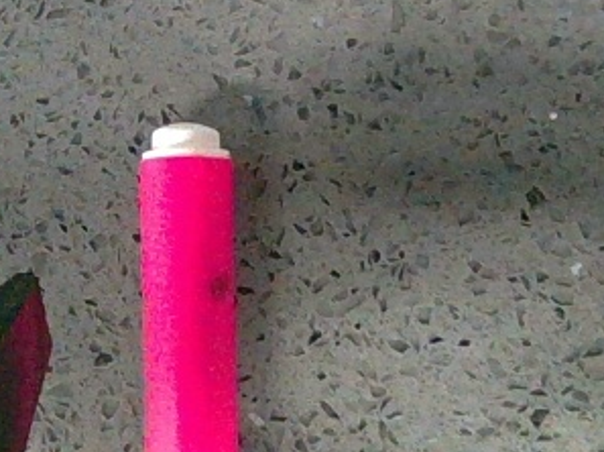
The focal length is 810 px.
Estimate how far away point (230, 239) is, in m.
0.136
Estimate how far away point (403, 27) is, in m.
0.146
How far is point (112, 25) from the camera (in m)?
0.154
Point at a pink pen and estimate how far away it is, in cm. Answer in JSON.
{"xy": [186, 172], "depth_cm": 13.2}
